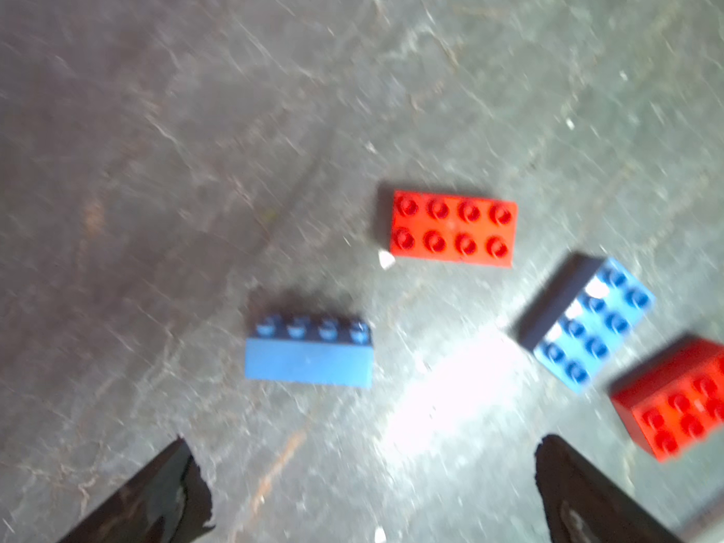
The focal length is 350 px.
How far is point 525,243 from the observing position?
0.201 m

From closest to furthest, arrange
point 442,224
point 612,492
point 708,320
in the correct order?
1. point 612,492
2. point 442,224
3. point 708,320

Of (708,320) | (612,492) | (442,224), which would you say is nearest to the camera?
(612,492)

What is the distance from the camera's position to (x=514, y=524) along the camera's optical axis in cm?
21.8

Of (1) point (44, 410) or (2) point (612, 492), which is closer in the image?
(2) point (612, 492)

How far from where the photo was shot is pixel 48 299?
20.5cm

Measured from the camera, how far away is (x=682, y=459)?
213 mm

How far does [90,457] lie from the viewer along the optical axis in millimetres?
215

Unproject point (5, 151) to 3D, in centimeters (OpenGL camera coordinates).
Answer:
(-20.1, 6.4, -19.6)

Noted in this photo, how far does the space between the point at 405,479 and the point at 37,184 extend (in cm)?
26.7

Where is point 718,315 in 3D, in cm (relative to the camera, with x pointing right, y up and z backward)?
(21.0, -2.4, -20.4)

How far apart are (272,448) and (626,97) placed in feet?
0.917

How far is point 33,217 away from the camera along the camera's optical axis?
20.0cm

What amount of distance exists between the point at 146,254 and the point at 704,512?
36.4 cm

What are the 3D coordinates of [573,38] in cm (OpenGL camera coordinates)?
(11.8, 12.2, -18.8)

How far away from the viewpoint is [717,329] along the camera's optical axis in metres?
0.205

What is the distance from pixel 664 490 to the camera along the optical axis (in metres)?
0.215

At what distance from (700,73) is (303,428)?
29.7cm

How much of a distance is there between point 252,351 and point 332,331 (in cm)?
4.1

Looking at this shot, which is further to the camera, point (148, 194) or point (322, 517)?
point (322, 517)

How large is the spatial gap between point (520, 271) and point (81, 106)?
26.4 centimetres

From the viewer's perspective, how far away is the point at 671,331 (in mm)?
205

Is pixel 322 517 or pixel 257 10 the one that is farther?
pixel 322 517
